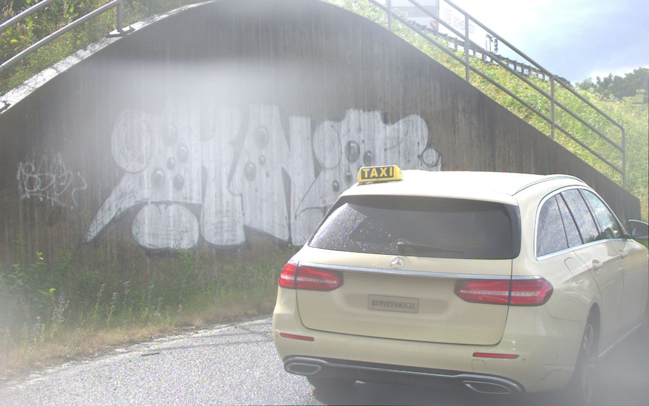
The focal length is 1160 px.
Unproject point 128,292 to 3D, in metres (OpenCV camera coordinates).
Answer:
(-2.01, 0.96, 11.99)

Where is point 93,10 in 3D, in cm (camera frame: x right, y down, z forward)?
(-287, -234, 1453)

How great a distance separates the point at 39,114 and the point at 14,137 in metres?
0.38

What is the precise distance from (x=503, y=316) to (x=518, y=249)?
36 centimetres

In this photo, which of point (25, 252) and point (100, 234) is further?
point (100, 234)

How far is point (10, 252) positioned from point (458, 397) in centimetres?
629

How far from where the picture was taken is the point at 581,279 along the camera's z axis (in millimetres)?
6756

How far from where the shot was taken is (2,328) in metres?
10.0

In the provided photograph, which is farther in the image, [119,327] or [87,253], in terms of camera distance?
[87,253]

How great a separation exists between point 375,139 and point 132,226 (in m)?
4.91

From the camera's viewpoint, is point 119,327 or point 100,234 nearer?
point 119,327

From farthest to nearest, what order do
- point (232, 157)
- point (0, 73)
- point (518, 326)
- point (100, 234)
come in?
1. point (232, 157)
2. point (100, 234)
3. point (0, 73)
4. point (518, 326)

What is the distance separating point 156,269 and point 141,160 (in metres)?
1.24

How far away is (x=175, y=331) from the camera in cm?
1014

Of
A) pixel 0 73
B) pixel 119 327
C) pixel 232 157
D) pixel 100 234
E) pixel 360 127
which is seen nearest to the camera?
pixel 119 327

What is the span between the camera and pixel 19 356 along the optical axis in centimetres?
898

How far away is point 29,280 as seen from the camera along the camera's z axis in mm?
11395

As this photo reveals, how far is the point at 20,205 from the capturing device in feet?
37.6

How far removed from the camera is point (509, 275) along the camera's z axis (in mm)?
6225

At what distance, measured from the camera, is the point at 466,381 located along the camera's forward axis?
6.17m

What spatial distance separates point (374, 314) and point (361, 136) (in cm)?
1007

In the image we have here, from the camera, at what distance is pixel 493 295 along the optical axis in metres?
6.19

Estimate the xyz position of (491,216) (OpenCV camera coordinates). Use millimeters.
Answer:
(948, 95, 6499)
